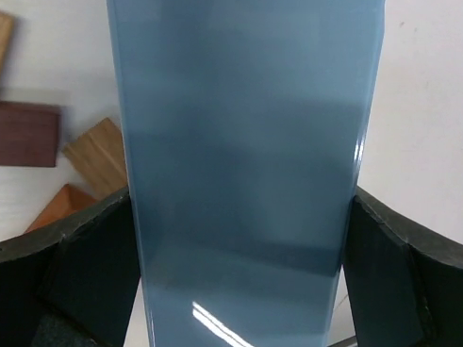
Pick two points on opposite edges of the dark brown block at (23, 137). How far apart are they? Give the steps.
True size ≈ 3.1 cm
Edges: (23, 165), (25, 103)
Size in the image = √((25 - 23)² + (165 - 103)²) = 62 px
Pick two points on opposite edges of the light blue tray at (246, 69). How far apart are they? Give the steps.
True size ≈ 6.8 cm
Edges: (127, 163), (355, 179)
Size in the image = √((355 - 127)² + (179 - 163)²) = 229 px
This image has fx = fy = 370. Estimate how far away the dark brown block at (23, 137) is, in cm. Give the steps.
Depth = focal length × true size / size in the image = 370 × 3.1 / 62 = 18.5 cm
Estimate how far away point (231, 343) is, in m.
0.139
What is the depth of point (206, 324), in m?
0.135
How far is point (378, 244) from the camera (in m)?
0.095
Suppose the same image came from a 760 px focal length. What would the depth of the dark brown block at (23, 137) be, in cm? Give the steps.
Depth = focal length × true size / size in the image = 760 × 3.1 / 62 = 38.0 cm
